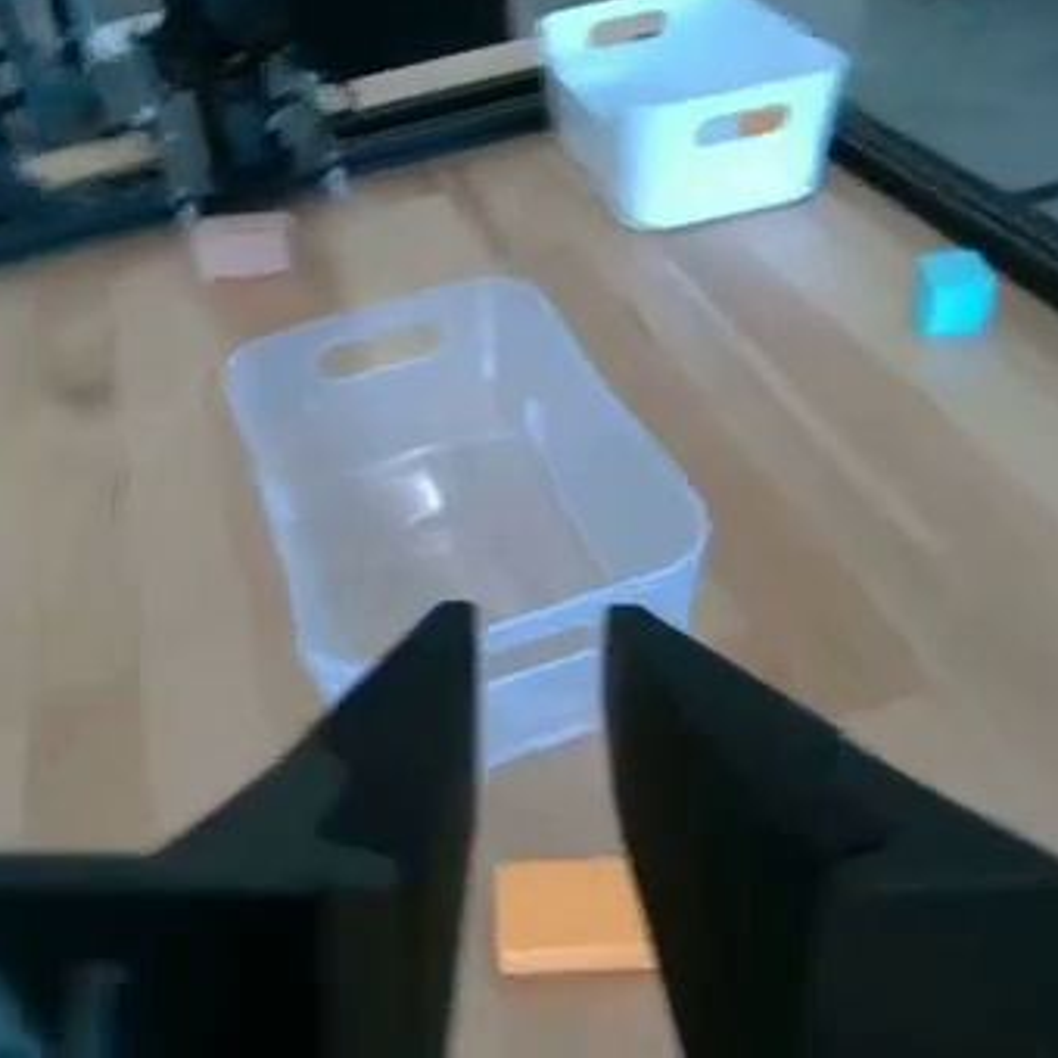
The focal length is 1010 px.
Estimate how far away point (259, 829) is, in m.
0.061
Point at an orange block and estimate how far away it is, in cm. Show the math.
Location: (567, 900)
Edges: (571, 861), (576, 973)
Size in the image = √((576 − 571)² + (973 − 861)²) = 112 px
Actual size ≈ 3.2 cm
Distance = focal length × actual size ÷ size in the image = 1010 × 3.2 ÷ 112 = 28.9 cm
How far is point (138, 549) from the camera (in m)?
0.469
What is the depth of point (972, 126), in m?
2.524
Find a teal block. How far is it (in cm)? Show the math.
Location: (953, 275)
Edges: (955, 250), (955, 334)
Size in the image = 334 − 250 = 84 px
Actual size ≈ 4.3 cm
Distance = focal length × actual size ÷ size in the image = 1010 × 4.3 ÷ 84 = 51.7 cm
